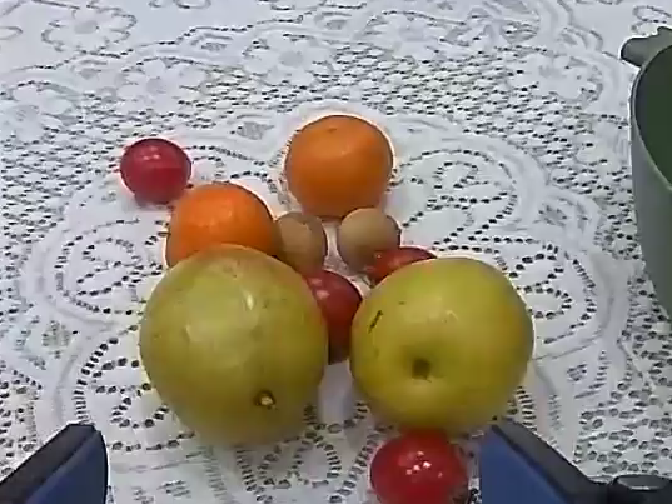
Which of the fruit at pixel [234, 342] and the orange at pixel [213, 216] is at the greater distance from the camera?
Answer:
the orange
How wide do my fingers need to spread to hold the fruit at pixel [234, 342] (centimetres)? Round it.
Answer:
roughly 6 cm
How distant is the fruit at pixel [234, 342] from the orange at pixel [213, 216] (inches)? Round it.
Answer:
roughly 3 in
